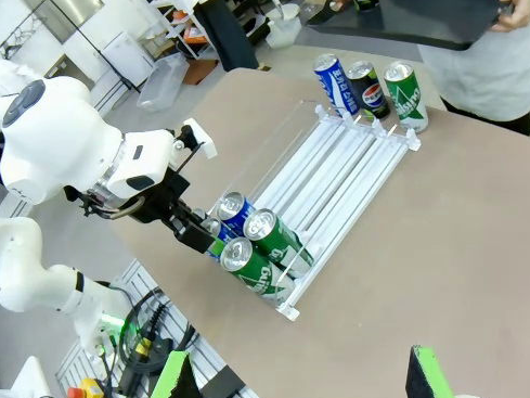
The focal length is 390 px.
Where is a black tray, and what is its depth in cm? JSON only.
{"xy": [424, 9], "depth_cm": 58.1}
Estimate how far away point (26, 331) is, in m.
2.718
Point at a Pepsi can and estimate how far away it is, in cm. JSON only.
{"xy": [330, 74], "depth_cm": 70.7}
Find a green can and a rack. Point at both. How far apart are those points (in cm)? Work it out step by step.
Green can: pixel (265, 229), depth ≈ 53.1 cm
Rack: pixel (323, 180), depth ≈ 72.1 cm
Offset across the image ≈ 12.5 cm
Depth offset = 72.1 − 53.1 = 19.0 cm
Straight-line distance = √(offset across the image² + depth offset²) = √(12.5² + 19.0²) = 22.7 cm
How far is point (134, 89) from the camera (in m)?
3.947
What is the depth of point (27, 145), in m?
0.340
